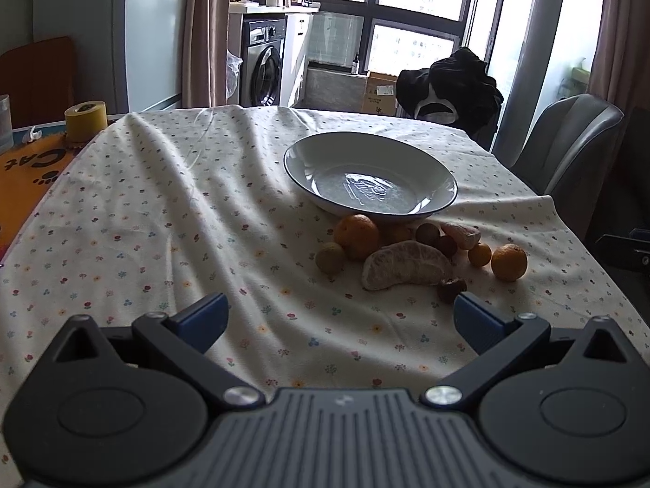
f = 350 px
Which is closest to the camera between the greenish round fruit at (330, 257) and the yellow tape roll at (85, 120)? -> The greenish round fruit.
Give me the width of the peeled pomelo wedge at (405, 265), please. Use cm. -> 4.0 centimetres.
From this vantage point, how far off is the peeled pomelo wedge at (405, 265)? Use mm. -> 298 millimetres.
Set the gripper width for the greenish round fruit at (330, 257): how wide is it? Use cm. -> 2.6 centimetres.
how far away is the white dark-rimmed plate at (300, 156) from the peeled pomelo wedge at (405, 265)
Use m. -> 0.194 metres.
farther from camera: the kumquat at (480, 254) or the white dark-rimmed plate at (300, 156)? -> The white dark-rimmed plate.
